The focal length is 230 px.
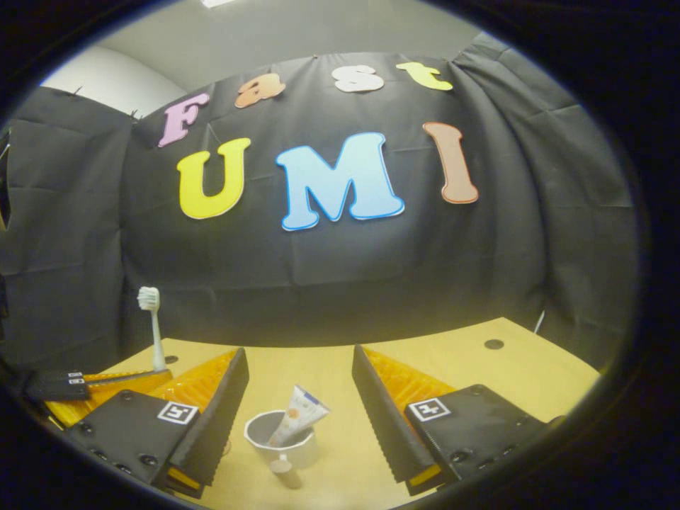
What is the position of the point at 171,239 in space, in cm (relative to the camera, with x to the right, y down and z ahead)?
(-58.7, -8.2, 66.7)

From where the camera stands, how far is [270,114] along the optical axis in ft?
2.126

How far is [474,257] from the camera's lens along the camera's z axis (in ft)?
1.966

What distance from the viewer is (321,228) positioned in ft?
2.057

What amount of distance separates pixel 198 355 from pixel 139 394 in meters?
0.604

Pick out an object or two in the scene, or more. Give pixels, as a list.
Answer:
- white cup (280, 438)
- toothpaste tube (300, 414)

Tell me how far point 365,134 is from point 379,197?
0.756 ft

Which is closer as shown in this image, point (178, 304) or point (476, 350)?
point (476, 350)

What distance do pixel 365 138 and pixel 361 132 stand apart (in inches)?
1.25

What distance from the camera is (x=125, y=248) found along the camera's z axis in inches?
26.96

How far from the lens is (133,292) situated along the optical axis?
0.668 m

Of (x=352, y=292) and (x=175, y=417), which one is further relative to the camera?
(x=352, y=292)

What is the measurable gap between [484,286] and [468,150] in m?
0.469

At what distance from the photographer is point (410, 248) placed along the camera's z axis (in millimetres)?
607

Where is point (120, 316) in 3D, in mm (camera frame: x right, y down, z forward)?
(-901, 269, 608)

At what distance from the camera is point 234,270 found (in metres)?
0.648

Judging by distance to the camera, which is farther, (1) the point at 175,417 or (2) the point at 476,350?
(2) the point at 476,350

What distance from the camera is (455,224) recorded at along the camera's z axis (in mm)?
599
